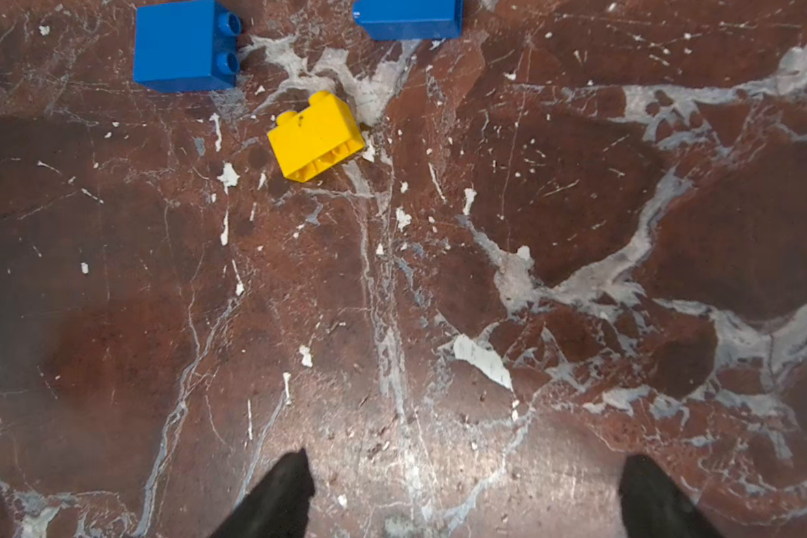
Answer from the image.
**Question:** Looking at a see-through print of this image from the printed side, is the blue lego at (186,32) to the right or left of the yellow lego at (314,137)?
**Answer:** Left

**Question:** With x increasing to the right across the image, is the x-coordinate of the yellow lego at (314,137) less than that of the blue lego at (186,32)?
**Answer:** No

